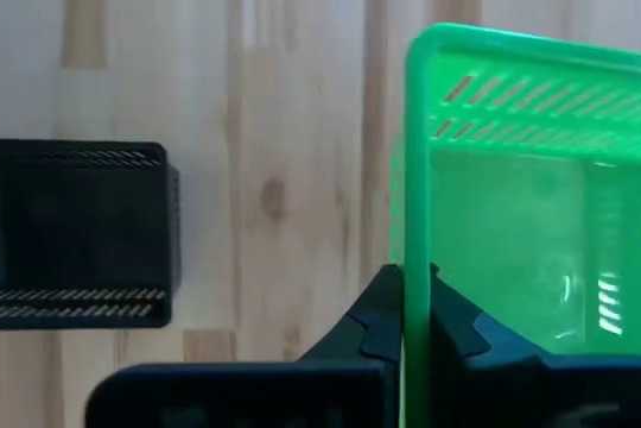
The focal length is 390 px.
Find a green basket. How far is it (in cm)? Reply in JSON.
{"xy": [567, 167], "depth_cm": 17.9}
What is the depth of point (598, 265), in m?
0.184
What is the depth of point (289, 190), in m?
0.284
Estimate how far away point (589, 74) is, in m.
0.110
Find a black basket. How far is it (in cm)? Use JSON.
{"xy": [80, 197], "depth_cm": 27.2}
